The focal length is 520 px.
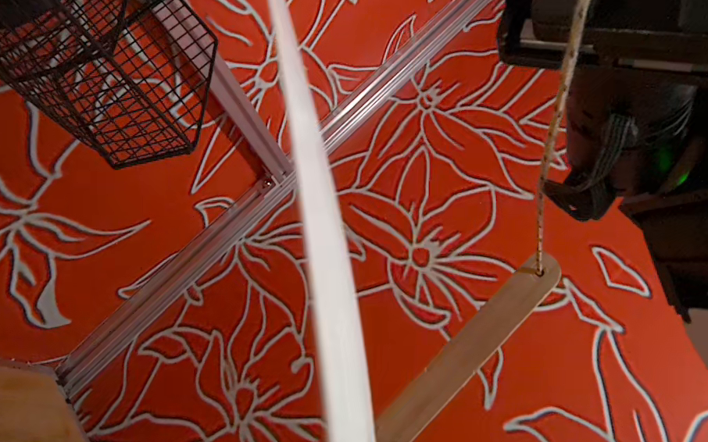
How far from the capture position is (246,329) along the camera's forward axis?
77.2 centimetres

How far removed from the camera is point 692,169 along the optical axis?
22.5 cm

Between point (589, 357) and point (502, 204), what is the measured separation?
220 millimetres

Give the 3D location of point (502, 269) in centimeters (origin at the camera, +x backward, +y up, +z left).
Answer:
(-72.7, -5.9, -20.8)

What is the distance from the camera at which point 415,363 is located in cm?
71.4

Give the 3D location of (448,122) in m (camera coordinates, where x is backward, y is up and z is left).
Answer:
(-0.821, 0.148, -0.153)

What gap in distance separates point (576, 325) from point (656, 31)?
0.584 meters

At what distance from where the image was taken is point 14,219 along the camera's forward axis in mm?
561

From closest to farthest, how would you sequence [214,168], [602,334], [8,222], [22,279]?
1. [8,222]
2. [22,279]
3. [602,334]
4. [214,168]

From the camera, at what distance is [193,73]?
1.888ft

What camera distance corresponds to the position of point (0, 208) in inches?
21.32

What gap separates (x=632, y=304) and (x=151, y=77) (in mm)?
637

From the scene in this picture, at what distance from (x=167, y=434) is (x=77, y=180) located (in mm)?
349

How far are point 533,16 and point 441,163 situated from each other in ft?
2.067

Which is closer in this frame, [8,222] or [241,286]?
[8,222]

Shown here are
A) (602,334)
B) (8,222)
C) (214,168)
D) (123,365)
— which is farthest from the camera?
(123,365)

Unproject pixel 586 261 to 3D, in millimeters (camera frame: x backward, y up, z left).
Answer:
(-705, -49, -316)

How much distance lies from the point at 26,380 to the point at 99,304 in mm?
122

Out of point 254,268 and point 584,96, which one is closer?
point 584,96

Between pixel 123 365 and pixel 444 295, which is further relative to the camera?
pixel 123 365

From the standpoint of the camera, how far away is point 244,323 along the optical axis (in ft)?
2.547

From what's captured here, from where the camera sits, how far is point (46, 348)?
0.724 metres

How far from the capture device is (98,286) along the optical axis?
28.31 inches
